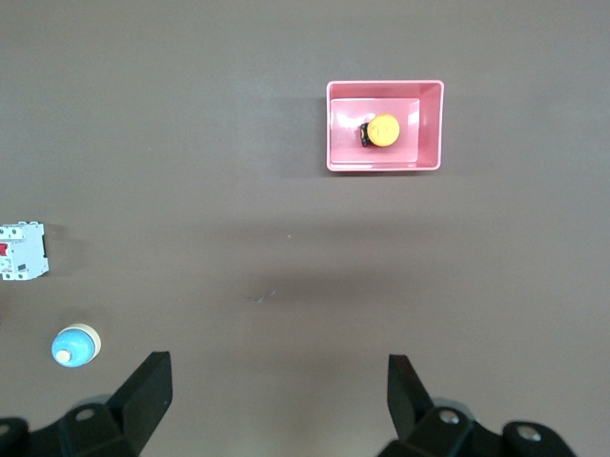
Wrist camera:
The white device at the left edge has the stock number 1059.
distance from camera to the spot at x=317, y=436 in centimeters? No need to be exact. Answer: 61
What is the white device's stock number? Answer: The white device's stock number is 1059.
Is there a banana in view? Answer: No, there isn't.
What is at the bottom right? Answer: A black gripper finger
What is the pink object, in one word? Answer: Bin
